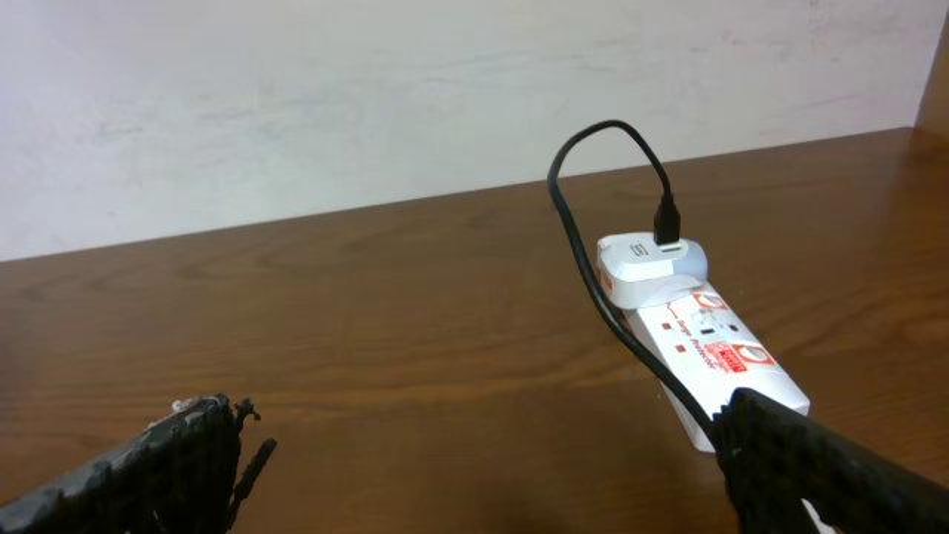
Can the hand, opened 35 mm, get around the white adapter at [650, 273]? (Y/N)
N

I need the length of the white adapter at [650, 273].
2.9 in

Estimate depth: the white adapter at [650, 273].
12.8 in

